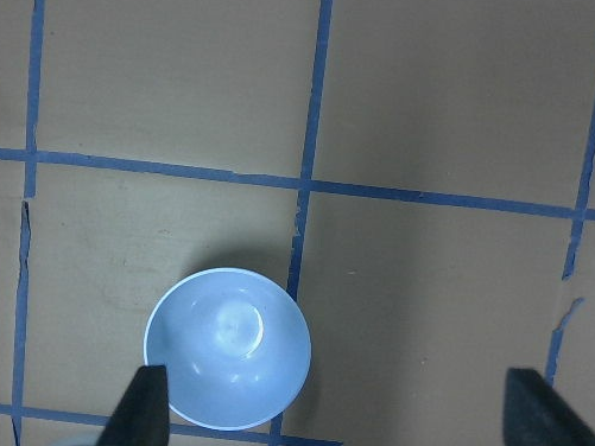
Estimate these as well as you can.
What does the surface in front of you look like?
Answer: It is a flat grey-brown surface divided into a grid by blue lines.
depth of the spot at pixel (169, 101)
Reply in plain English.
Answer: The spot at pixel (169, 101) sits about 46.9 cm away.
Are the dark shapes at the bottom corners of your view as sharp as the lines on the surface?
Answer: No, the dark shapes at the bottom corners look blurry, while the lines are fairly sharp.
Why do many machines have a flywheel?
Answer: A flywheel stores rotational energy and helps keep a machine's speed steady.
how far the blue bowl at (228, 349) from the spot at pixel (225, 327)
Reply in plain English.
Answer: It comes to 2.0 cm.
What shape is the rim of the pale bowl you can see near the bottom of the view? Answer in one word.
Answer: Round
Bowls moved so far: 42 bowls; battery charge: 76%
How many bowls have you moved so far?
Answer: I have moved 42 bowls so far.
